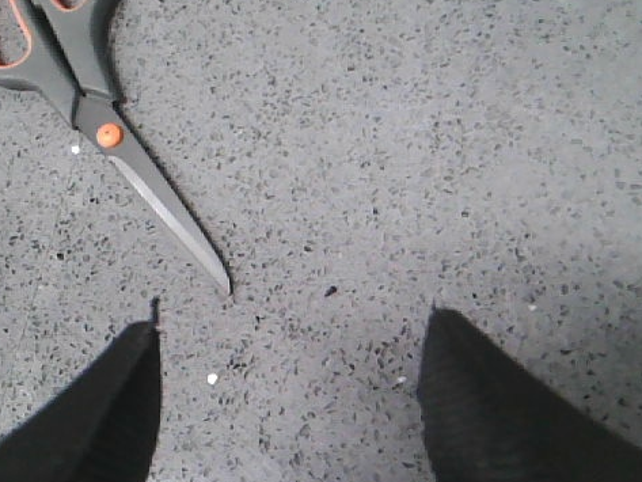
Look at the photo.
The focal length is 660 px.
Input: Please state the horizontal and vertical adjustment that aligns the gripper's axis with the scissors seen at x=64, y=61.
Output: Move 9.5 centimetres left and 2.0 centimetres up.
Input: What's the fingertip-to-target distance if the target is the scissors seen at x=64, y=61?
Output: That's about 20.9 centimetres.
